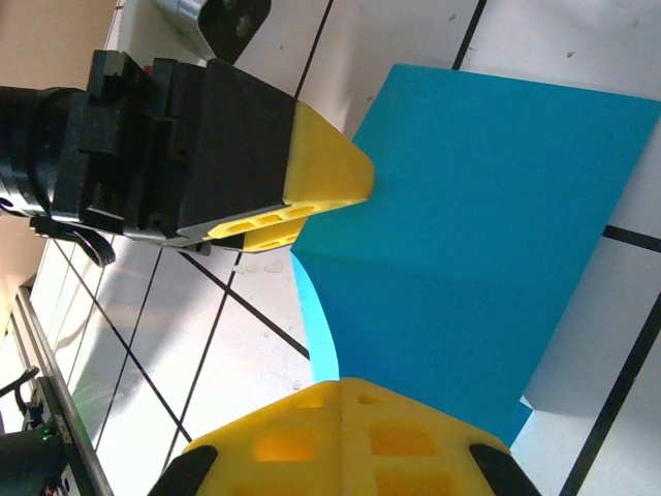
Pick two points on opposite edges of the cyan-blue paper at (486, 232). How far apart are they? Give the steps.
Actual size ≈ 7.5 cm
Edge pixels: (375, 180), (580, 277)
Size in pixels = sqrt((580 - 375)^2 + (277 - 180)^2) = 227 px
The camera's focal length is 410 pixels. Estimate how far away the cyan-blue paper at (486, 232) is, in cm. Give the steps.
Depth = focal length * actual size / size in pixels = 410 * 7.5 / 227 = 13.5 cm
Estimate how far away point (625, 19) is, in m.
0.137
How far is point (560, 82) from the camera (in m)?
0.147
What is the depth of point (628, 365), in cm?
12.2
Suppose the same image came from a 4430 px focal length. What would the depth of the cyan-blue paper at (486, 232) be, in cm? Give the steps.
Depth = focal length * actual size / size in pixels = 4430 * 7.5 / 227 = 146.4 cm
